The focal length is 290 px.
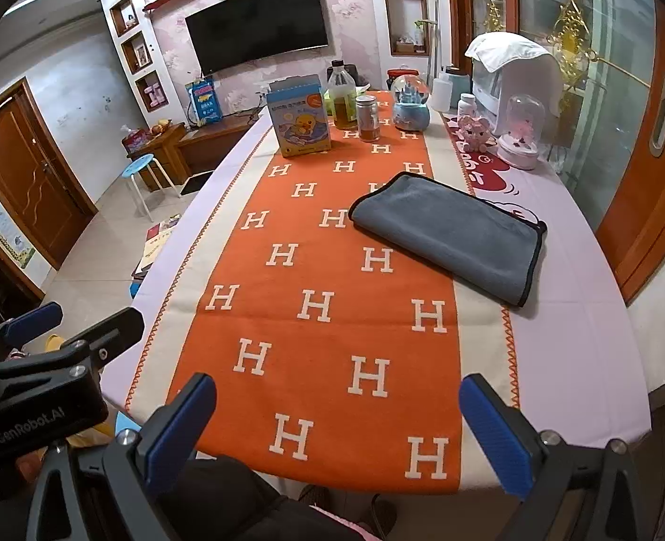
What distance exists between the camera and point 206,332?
381 mm

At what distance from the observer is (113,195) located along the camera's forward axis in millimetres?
2668

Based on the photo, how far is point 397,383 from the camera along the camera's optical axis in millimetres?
299

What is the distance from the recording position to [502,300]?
13.47 inches

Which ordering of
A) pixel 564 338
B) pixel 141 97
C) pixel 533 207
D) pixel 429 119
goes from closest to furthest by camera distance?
pixel 564 338
pixel 533 207
pixel 429 119
pixel 141 97

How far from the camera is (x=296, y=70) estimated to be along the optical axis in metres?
1.923

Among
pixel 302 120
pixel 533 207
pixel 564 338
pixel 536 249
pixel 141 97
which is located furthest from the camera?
pixel 141 97

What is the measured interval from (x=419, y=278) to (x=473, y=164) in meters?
0.359

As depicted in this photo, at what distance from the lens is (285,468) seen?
0.254 metres

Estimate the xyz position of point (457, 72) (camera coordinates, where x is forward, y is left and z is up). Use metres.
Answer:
(0.697, -0.389, 0.638)

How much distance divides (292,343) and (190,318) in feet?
0.578

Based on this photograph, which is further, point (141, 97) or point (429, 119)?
point (141, 97)

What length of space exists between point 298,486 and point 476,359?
0.868 m

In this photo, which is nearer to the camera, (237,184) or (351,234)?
(351,234)

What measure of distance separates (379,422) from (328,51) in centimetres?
238.8

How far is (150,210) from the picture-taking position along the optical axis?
2.148 metres

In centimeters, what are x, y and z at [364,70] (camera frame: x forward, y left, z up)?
(185.2, -24.0, 156.2)

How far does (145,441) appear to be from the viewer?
0.205 ft

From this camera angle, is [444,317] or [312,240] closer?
[444,317]

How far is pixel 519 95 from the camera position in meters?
0.450

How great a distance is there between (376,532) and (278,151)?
1127 millimetres

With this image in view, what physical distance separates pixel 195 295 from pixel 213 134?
2.113 metres

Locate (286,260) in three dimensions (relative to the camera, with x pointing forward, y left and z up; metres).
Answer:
(0.444, 0.070, 0.015)
